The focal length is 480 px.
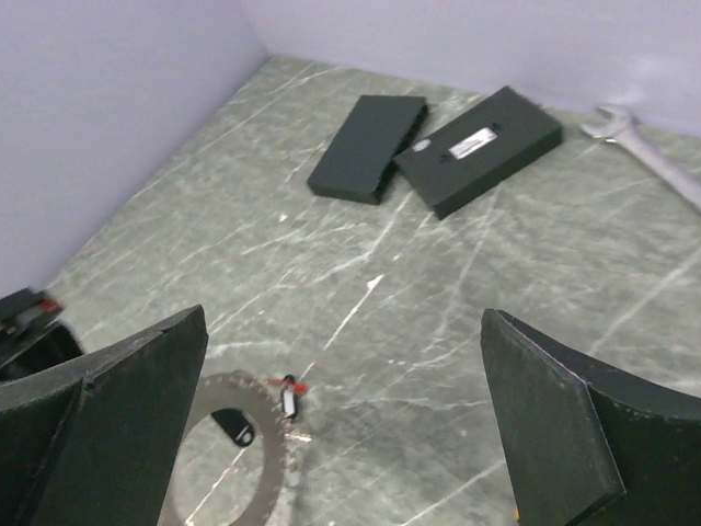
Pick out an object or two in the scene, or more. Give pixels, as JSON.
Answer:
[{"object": "red key", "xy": [285, 384]}, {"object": "black key", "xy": [236, 425]}, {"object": "keyring", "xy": [274, 444]}]

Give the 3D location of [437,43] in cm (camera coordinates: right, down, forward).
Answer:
(10.8, -27.3, 58.4)

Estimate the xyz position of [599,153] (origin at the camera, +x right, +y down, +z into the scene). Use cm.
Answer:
(25.4, -11.1, 47.5)

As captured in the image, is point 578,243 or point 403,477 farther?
point 578,243

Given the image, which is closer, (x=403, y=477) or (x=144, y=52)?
(x=403, y=477)

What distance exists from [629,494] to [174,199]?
0.755 meters

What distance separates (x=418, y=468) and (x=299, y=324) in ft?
0.645

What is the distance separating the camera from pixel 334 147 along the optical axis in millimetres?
612

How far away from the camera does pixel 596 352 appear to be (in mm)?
376

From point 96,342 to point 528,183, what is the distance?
0.570m

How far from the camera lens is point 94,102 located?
728 millimetres

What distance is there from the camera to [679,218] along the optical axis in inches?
15.97

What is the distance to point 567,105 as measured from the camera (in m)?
0.523

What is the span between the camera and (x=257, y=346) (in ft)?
1.702

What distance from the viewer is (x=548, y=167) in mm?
492

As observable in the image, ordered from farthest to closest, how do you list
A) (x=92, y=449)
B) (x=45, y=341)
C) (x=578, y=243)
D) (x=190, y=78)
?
(x=190, y=78)
(x=578, y=243)
(x=45, y=341)
(x=92, y=449)

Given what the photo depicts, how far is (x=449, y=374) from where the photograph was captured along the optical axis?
1.363 ft

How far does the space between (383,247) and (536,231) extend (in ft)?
0.520
